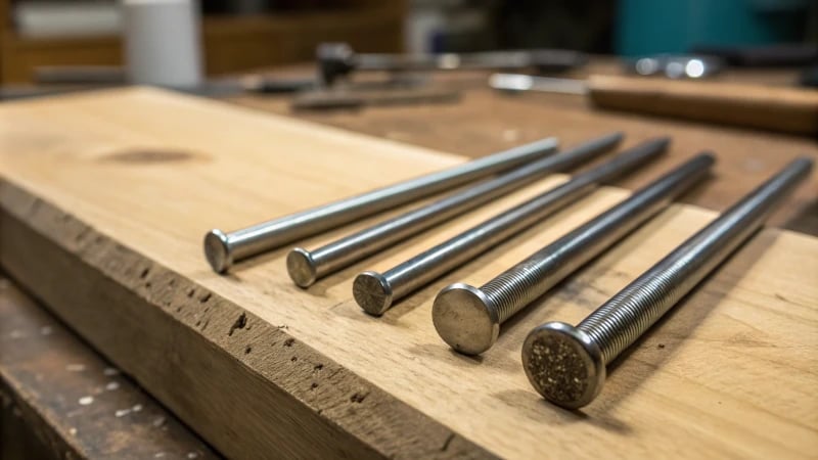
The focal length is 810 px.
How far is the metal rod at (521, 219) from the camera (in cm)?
18.1
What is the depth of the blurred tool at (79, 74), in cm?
55.5
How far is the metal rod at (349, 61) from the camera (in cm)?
53.1
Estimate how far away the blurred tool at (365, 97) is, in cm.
43.6
